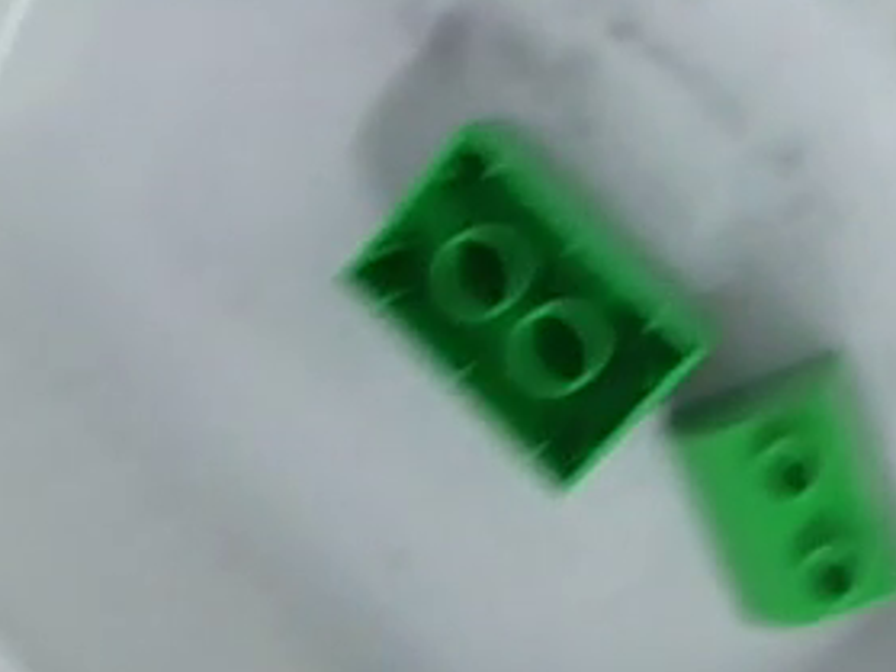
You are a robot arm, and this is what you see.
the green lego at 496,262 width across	3.1 centimeters
